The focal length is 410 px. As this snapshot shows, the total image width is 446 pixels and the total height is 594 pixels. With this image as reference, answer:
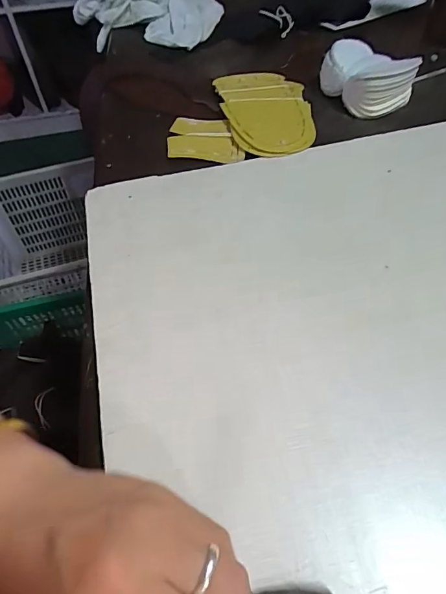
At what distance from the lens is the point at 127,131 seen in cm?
53.4

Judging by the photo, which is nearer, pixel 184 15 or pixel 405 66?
pixel 405 66

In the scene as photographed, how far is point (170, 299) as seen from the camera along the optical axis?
0.322 m

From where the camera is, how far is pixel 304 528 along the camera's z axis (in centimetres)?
22.7

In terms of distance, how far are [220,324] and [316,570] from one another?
0.162m

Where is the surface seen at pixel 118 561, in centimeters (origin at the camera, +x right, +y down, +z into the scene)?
(-3.9, 9.9, 15.4)

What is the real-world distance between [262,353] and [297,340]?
0.029 m

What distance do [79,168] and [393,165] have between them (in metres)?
1.050

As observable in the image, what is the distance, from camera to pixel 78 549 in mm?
159

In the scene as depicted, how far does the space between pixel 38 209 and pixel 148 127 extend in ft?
3.080

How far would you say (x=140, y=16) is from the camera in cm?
69.1

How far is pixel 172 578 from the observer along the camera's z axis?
0.160 meters

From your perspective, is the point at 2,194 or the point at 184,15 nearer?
the point at 184,15

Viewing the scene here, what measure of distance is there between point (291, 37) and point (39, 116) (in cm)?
158.6

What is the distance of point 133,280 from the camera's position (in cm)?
33.6

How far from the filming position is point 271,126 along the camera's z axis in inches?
17.91

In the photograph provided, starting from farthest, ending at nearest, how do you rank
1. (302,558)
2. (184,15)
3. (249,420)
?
1. (184,15)
2. (249,420)
3. (302,558)

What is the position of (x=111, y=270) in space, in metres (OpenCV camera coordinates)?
(-0.093, -0.022, 0.344)

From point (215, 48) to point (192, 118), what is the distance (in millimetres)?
245

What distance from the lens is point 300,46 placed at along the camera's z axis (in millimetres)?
610

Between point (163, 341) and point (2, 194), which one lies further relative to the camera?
point (2, 194)

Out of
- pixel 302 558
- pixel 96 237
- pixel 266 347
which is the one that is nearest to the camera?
pixel 302 558

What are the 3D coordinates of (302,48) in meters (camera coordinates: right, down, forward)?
(0.118, -0.369, 0.611)
